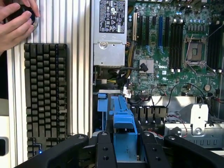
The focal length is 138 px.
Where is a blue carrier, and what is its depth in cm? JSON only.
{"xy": [122, 119], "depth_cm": 12.2}
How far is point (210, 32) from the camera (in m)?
0.43
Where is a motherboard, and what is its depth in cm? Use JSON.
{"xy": [168, 52], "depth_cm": 43.3}
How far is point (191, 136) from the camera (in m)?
0.37
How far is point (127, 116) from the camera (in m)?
0.12
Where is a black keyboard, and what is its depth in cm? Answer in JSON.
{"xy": [45, 98], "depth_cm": 41.7}
